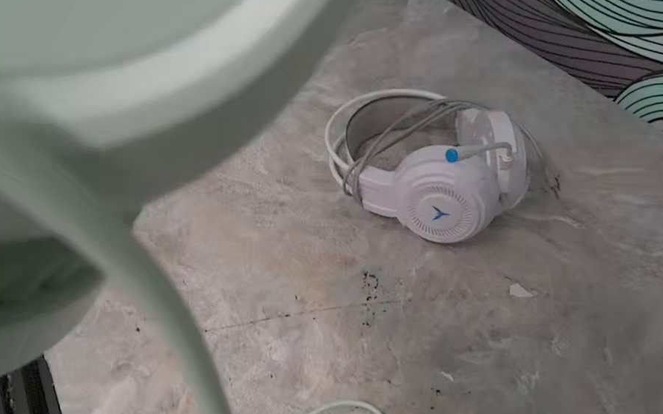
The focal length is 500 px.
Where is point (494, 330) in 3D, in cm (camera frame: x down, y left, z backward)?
(10.4, -14.4, -44.9)

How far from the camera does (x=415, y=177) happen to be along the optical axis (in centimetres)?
45.9

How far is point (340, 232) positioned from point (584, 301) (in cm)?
23.5

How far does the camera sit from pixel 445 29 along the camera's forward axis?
2.605 feet

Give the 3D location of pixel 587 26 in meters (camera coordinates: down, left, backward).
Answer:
(-0.225, -0.340, -0.697)

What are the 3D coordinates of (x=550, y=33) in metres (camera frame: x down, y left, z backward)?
(-0.232, -0.312, -0.745)

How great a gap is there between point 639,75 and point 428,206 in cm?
38.6

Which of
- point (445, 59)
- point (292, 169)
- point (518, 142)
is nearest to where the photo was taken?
point (518, 142)

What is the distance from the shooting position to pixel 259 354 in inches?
16.97

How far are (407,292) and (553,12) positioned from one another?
484 millimetres

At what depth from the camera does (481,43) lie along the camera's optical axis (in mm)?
764

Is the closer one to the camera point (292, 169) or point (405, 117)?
point (292, 169)

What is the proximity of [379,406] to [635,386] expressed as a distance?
210 mm

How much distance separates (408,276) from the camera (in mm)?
486

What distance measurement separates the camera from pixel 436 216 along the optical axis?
47.2 centimetres

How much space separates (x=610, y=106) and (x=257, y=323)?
52.2cm

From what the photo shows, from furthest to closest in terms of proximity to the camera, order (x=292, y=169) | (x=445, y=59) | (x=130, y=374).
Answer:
(x=445, y=59), (x=292, y=169), (x=130, y=374)

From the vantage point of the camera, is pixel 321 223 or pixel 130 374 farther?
pixel 321 223

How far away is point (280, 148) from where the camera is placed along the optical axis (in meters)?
0.609

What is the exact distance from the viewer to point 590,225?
531 mm

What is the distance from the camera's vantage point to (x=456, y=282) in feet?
1.581

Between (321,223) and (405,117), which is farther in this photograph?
(405,117)

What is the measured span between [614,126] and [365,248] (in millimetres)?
364
